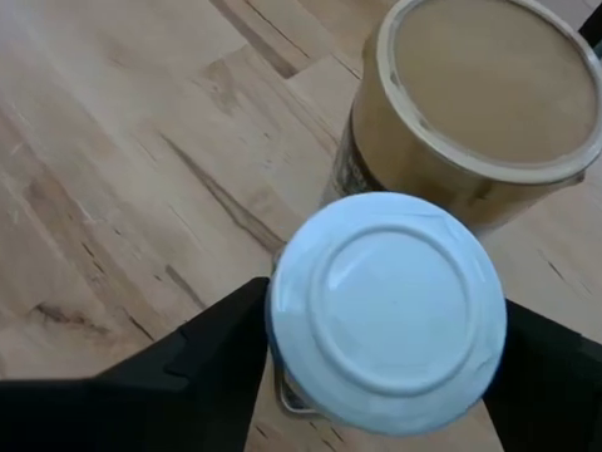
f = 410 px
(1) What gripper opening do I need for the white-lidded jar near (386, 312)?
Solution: 0.044 metres
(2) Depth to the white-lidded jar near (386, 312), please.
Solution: 0.072 metres
